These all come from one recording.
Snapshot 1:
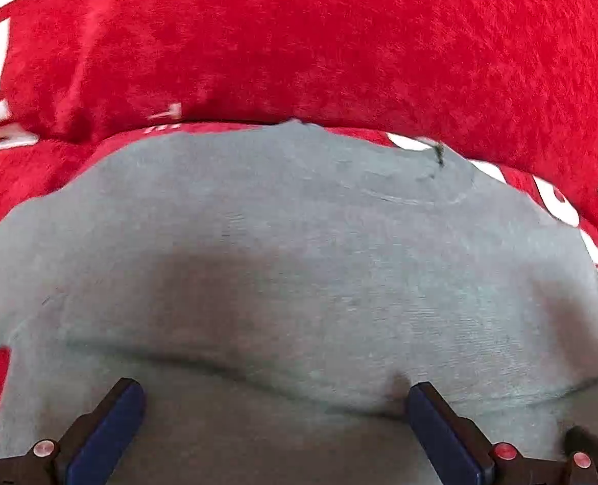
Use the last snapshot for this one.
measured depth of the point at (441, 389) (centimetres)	10.8
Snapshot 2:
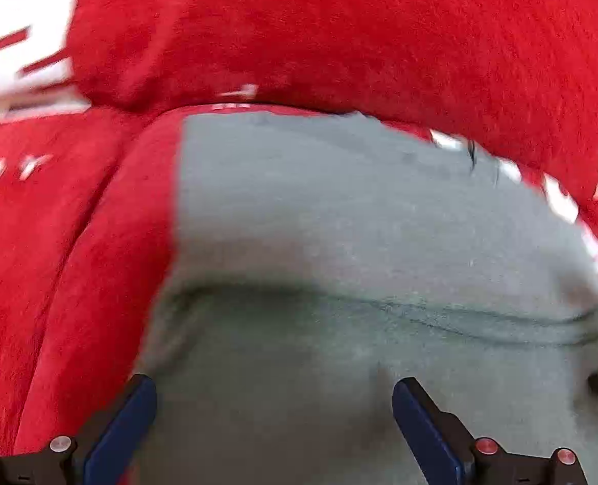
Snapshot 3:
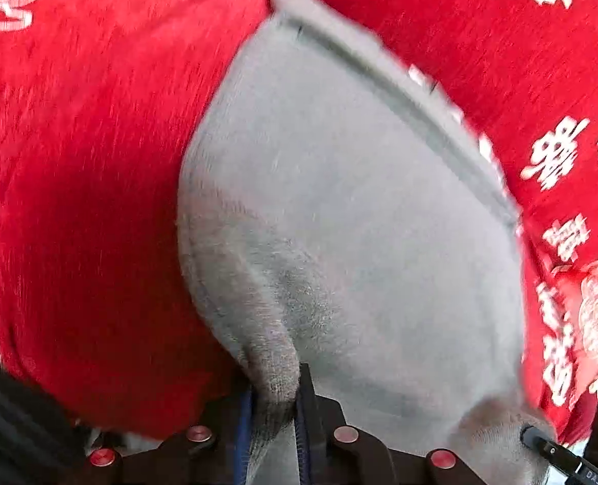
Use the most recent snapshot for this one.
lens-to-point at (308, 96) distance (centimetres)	21.0
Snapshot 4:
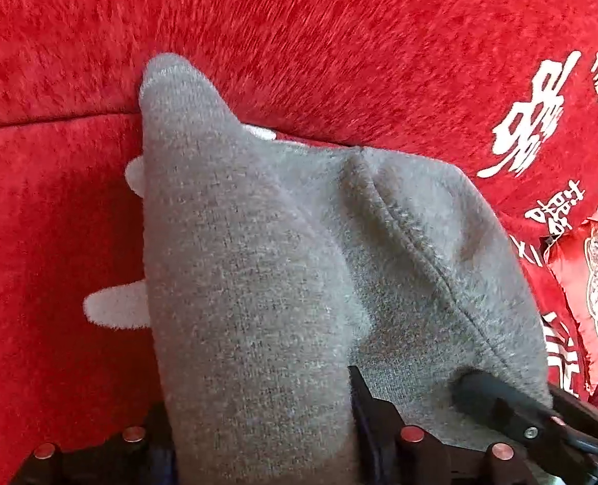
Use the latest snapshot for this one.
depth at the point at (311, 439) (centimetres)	7.4
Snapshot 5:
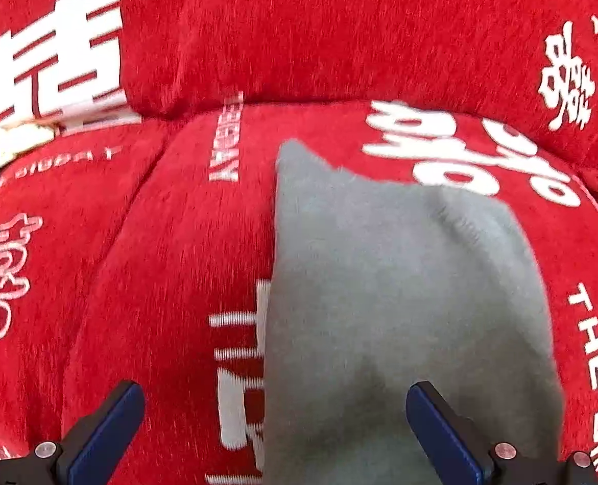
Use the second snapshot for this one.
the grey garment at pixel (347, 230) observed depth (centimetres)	18.8
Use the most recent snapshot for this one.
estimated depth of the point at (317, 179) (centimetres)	23.6
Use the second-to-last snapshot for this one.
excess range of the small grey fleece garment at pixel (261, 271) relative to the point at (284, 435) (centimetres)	2.6
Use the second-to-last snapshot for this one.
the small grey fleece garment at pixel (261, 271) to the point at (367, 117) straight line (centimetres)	18.0
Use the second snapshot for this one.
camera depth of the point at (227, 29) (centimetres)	22.4
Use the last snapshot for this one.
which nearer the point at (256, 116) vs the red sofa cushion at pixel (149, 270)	red sofa cushion at pixel (149, 270)
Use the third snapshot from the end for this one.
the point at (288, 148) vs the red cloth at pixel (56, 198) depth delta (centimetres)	6.6
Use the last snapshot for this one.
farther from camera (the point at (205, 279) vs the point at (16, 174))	point at (16, 174)
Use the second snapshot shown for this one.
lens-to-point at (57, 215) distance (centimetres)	18.9
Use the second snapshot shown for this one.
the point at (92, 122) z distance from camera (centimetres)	27.4
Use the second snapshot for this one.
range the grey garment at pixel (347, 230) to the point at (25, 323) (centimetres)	21.0
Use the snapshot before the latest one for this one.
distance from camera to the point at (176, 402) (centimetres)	7.8
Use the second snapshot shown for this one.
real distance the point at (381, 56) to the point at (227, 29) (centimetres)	13.3
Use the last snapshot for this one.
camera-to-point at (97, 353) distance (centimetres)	21.0
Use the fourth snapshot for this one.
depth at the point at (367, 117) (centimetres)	22.8
